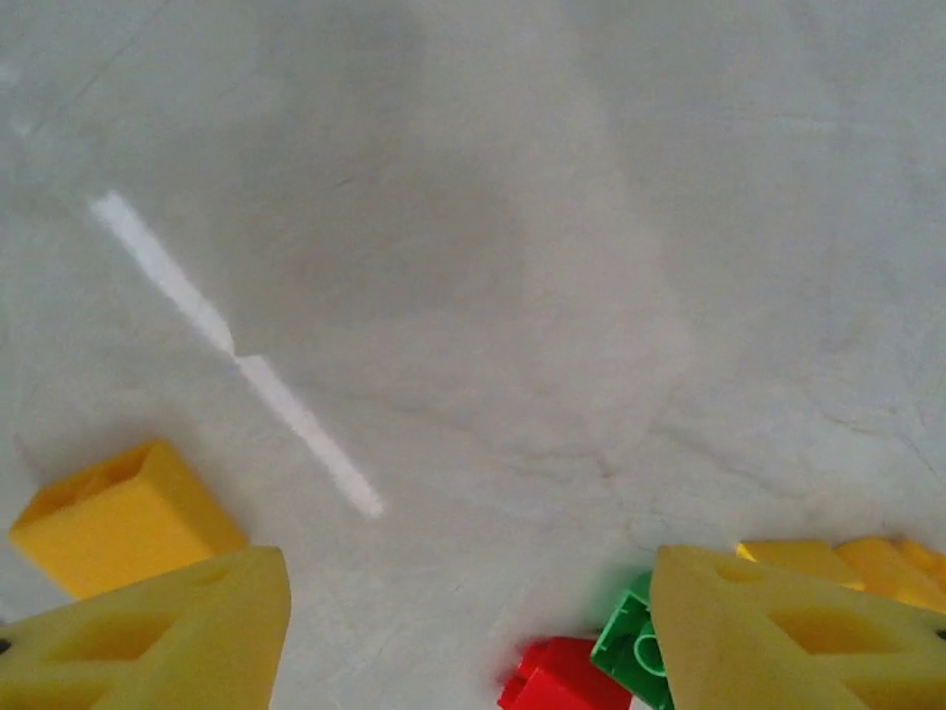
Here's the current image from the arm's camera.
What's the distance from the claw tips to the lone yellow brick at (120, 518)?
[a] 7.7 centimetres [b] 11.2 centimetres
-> [a] 7.7 centimetres
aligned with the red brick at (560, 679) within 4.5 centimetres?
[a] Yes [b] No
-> [b] No
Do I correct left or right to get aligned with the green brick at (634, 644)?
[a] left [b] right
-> [b] right
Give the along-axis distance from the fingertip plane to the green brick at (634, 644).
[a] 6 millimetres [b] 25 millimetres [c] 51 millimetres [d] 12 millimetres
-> [c] 51 millimetres
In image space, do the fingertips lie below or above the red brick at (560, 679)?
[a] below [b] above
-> [b] above
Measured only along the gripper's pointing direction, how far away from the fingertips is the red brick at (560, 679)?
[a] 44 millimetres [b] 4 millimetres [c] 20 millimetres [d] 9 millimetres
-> [a] 44 millimetres
